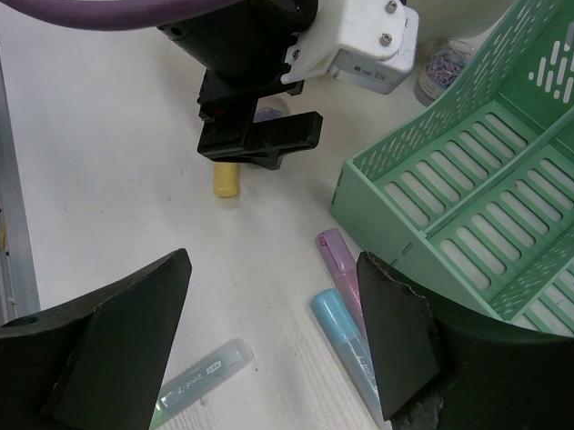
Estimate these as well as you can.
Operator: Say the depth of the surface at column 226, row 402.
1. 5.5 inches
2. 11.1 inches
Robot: 2. 11.1 inches
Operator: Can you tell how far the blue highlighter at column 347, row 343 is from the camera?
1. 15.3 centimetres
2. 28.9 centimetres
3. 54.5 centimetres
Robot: 2. 28.9 centimetres
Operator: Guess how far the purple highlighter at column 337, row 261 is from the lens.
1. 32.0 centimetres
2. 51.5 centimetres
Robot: 1. 32.0 centimetres
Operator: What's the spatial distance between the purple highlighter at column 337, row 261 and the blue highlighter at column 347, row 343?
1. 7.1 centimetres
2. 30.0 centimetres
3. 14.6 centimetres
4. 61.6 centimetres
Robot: 1. 7.1 centimetres
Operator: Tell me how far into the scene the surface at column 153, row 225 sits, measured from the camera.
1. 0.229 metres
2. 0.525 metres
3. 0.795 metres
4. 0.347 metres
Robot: 4. 0.347 metres
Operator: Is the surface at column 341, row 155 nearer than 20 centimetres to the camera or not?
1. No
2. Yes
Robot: 1. No
